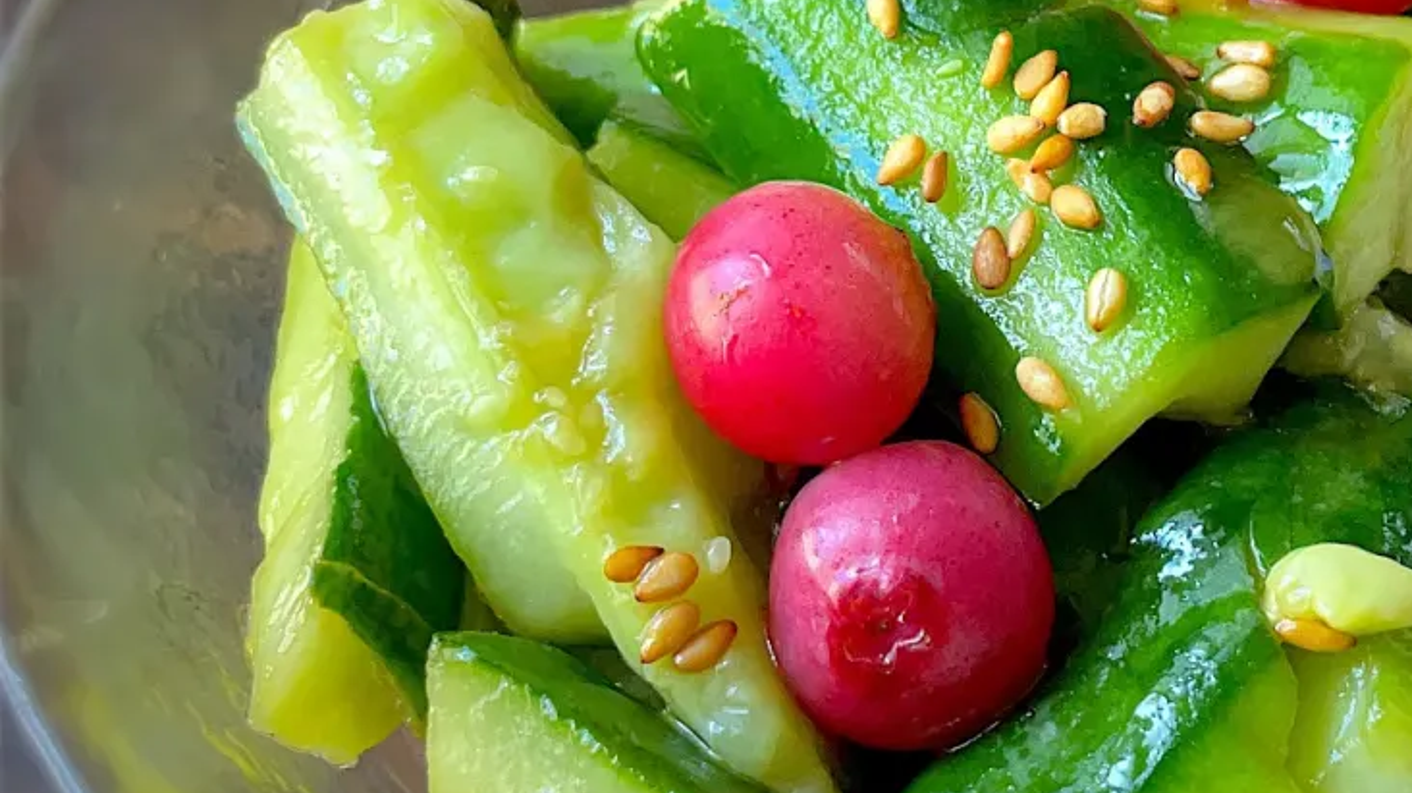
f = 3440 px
Depth to the cucumber piece at column 521, row 350, please. Answer in a sentence. The camera is 19.2 centimeters from the cucumber piece at column 521, row 350.
Depth to the round pink pickle at column 909, row 597, please. Answer in a sentence. The camera is 18.2 centimeters from the round pink pickle at column 909, row 597.
Depth to the spot at pixel column 417, row 516, please. Answer in a sentence. The camera is 19.5 centimeters from the spot at pixel column 417, row 516.
Depth to the spot at pixel column 1146, row 166, please. Answer in a sentence. The camera is 19.1 centimeters from the spot at pixel column 1146, row 166.
Depth to the spot at pixel column 112, row 693, please. Answer in a sentence. The camera is 19.8 centimeters from the spot at pixel column 112, row 693.
Depth to the spot at pixel column 1160, row 653, please. Answer in a sentence. The camera is 18.2 centimeters from the spot at pixel column 1160, row 653.
Roughly how far is the cucumber piece at column 521, row 350 from the round pink pickle at column 909, row 597 in the actual scene? Answer in a sentence. It comes to 2.7 centimeters.
